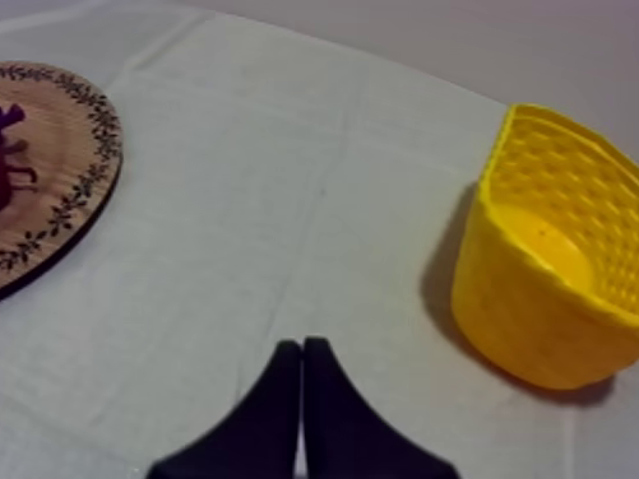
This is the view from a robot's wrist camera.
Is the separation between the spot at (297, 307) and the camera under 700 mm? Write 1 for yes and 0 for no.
1
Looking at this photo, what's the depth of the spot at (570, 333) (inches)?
Roughly 10.0 in.
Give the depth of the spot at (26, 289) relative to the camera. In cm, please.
Roughly 27.0 cm.
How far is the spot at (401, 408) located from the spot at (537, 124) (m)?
Roughly 0.263 m.
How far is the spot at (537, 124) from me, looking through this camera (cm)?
Roughly 38.6 cm.
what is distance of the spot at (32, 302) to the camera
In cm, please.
Roughly 26.6 cm.
